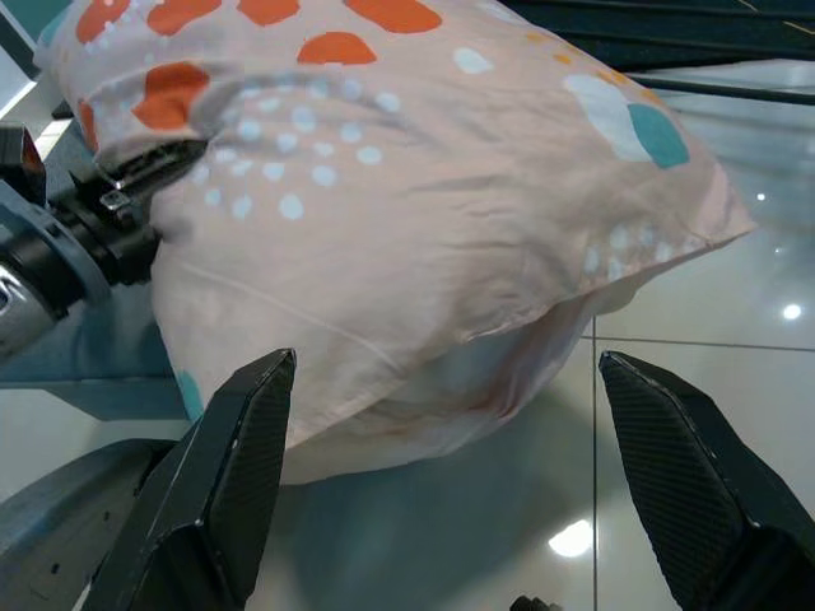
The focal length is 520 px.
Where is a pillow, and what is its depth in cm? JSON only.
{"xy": [420, 217], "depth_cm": 25.0}
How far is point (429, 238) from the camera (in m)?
0.246
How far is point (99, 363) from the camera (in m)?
0.402
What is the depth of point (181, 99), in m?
0.324
